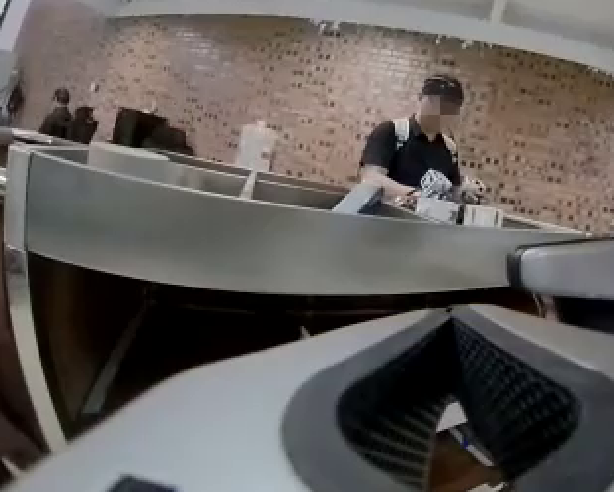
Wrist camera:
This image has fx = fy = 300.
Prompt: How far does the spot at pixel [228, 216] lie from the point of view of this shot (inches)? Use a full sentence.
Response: Relative to the camera, the spot at pixel [228, 216] sits at a depth of 10.0 inches.

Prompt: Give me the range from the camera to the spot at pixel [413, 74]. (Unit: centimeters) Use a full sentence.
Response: The spot at pixel [413, 74] has a depth from the camera of 222.1 centimeters.

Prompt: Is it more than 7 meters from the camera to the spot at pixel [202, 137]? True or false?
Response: false

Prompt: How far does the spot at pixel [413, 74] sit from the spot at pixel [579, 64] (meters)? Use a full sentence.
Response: The spot at pixel [413, 74] lies at a distance from the spot at pixel [579, 64] of about 1.654 meters.

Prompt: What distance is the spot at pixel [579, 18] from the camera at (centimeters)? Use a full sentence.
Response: From the lens, the spot at pixel [579, 18] is about 130.2 centimeters away.

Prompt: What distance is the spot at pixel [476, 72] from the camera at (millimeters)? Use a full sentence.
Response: Along the camera's viewing axis, the spot at pixel [476, 72] is 2001 millimeters out.

